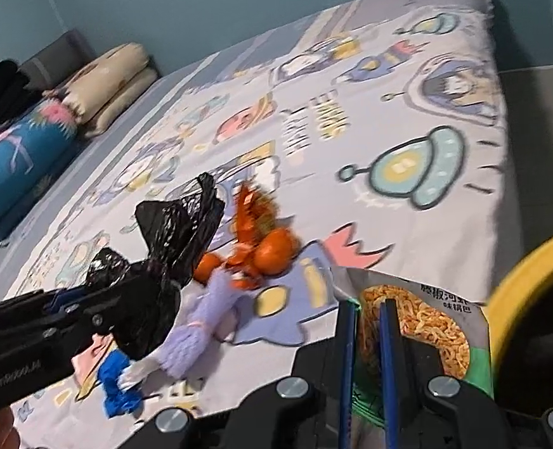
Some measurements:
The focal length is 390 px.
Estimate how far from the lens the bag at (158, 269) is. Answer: 20.2 centimetres
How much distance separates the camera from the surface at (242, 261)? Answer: 44.1 centimetres
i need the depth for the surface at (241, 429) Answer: 7.0 centimetres
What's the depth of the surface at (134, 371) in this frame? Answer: 39.0 centimetres
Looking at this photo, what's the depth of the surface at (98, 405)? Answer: 42.5 centimetres
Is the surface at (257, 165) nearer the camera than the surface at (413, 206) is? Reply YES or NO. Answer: NO
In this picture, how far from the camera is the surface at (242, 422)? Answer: 7.3 centimetres
